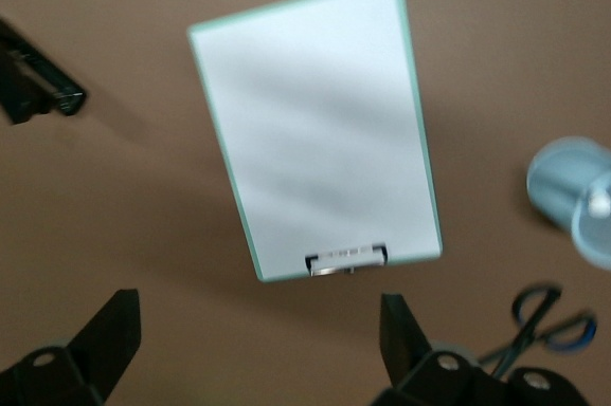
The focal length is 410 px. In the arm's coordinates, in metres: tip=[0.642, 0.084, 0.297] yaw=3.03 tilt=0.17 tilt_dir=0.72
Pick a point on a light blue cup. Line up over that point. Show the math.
Light blue cup: pixel (579, 205)
Where the gripper would land: (308, 143)
Gap right in the picture ~ 0.233 m
Gap up in the picture ~ -0.028 m
Picture right, in the arm's axes = (cos(yaw), sin(yaw)) = (cos(3.03), sin(3.03)) = (-0.994, 0.111)
Picture up, in the arm's axes = (-sin(yaw), cos(yaw)) = (-0.111, -0.994)
Move = gap right * picture right + gap up * picture up = 0.233 * (-0.994, 0.111) + (-0.028) * (-0.111, -0.994) = (-0.228, 0.054) m
New position = tip + move = (0.642, 0.084) + (-0.228, 0.054) = (0.414, 0.138) m
Distance to move = sqrt((-0.228)**2 + 0.054**2) = 0.234 m
Lined up to begin with (within 0.02 m)? 0.234 >= 0.02, so no
